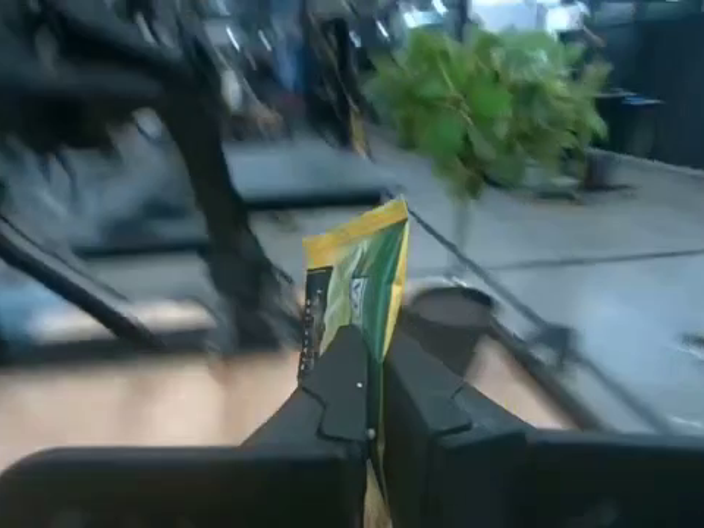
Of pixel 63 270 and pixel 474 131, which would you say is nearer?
pixel 474 131

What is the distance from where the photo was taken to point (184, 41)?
1.475 ft

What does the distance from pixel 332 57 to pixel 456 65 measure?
985mm

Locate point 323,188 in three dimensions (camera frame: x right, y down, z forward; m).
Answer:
(-0.064, -0.164, 1.038)

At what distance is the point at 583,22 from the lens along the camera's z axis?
15.557 ft

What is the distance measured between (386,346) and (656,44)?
18.530ft

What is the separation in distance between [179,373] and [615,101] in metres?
5.258

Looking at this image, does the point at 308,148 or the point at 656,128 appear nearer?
the point at 308,148

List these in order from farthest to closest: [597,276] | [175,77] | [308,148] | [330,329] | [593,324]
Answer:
[597,276], [593,324], [308,148], [175,77], [330,329]

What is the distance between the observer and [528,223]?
400.8 cm

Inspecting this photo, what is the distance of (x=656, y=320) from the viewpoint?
253.3 cm

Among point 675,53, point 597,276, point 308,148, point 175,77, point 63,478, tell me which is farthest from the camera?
point 675,53

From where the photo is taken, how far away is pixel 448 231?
12.516 feet

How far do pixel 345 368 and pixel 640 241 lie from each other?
4108 millimetres

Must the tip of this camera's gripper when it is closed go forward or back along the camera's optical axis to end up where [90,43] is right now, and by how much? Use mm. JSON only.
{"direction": "forward", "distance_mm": 115}

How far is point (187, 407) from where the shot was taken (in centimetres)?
57.6

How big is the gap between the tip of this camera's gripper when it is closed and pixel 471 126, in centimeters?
40.6

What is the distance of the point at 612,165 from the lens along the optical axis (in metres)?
4.646

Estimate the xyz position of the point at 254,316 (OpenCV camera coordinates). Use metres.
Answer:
(-0.142, 0.075, 0.681)

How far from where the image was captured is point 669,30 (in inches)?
176.35

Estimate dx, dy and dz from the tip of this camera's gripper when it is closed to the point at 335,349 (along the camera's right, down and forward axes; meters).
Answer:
(-0.007, -0.003, -0.019)

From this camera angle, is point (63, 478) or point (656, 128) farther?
point (656, 128)

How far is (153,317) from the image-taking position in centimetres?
78.2

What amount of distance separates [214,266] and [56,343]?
28.1 cm

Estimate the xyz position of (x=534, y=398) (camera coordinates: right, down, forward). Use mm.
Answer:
(226, 167, 604)

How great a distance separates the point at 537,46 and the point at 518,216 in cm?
395.4

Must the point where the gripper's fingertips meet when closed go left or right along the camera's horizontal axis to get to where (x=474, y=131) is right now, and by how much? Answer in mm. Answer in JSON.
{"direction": "right", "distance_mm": 114}
